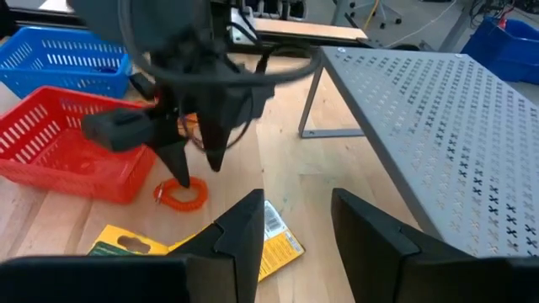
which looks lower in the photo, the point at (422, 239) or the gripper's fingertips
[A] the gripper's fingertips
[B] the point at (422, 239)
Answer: [B]
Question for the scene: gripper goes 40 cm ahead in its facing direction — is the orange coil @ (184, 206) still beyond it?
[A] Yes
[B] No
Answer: [B]
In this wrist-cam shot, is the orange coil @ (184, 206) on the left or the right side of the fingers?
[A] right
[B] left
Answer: [B]
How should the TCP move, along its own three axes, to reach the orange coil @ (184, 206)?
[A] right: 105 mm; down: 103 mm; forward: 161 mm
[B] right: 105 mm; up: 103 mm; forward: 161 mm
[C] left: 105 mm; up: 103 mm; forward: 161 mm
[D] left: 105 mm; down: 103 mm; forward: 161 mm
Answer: [D]
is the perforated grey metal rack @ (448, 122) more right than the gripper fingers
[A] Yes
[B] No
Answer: [A]
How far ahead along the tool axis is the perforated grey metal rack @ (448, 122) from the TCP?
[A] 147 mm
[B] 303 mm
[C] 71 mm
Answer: [A]
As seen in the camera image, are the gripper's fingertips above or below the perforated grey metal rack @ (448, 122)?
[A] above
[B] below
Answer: [B]
